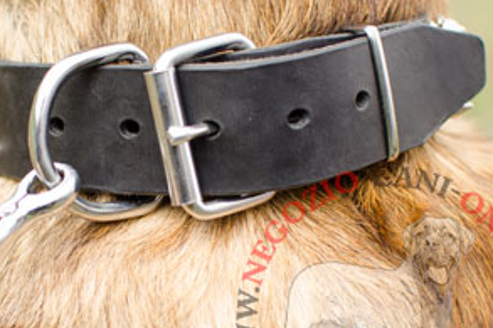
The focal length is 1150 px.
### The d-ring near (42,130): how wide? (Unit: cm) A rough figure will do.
5 cm.

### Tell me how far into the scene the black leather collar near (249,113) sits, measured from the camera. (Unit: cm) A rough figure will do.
34 cm.

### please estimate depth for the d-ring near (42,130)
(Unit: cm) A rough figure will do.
34 cm.

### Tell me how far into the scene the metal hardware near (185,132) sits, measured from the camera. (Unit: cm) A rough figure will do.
34 cm.

